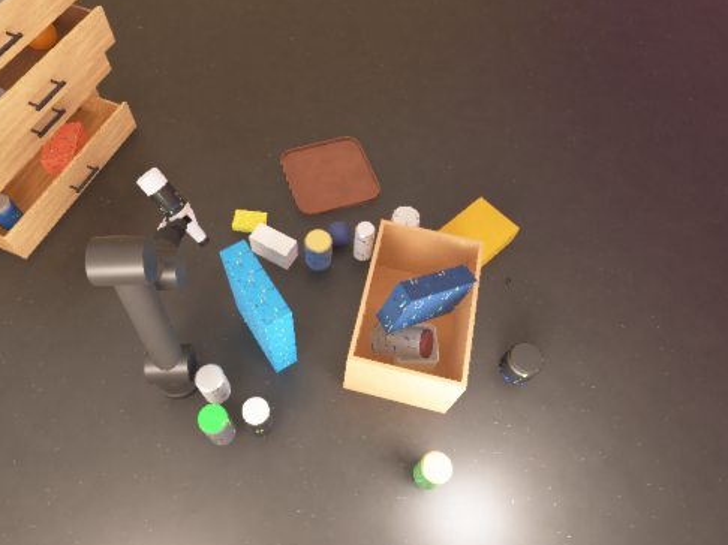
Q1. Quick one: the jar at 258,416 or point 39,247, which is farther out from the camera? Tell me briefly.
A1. Looks like point 39,247.

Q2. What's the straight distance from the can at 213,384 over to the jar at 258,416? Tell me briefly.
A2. Somewhere around 0.14 m.

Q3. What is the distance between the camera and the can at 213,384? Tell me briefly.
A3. It's 1.19 m away.

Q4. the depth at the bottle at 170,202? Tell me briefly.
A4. Close to 1.27 m.

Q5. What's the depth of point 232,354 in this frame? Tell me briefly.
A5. 1.35 m, roughly.

